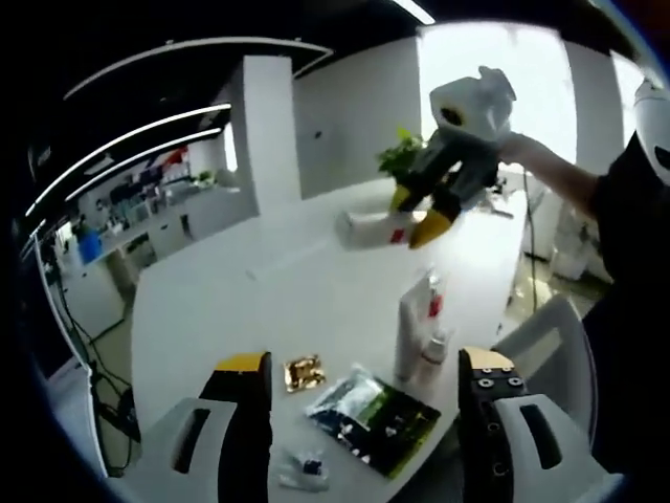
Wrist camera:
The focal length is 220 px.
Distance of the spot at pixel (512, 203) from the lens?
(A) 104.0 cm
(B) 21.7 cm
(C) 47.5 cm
(A)
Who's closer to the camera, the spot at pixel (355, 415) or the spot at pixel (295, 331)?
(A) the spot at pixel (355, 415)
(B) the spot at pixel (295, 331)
(A)
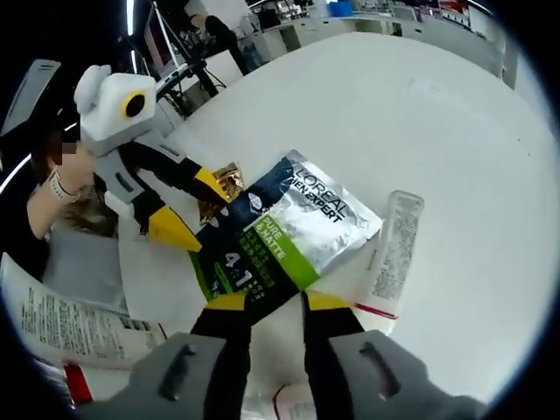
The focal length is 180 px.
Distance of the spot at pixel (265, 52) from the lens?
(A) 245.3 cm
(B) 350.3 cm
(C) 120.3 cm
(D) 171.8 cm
(A)
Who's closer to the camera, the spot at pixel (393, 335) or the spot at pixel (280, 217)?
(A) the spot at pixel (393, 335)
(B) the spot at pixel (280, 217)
(A)
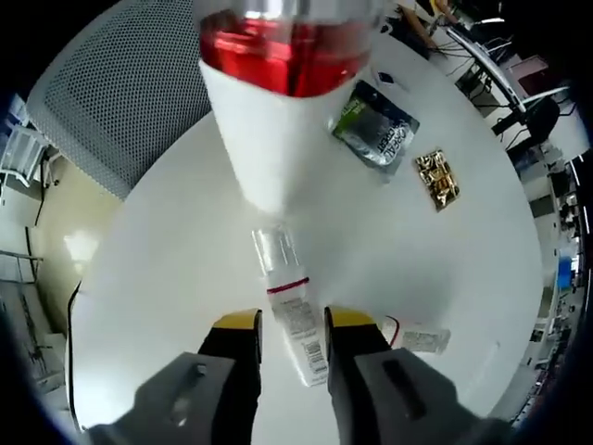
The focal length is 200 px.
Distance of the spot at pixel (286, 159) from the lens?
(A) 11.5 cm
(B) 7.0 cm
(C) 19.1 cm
(B)
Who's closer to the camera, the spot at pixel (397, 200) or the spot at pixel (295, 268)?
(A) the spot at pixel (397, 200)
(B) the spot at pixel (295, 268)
(B)
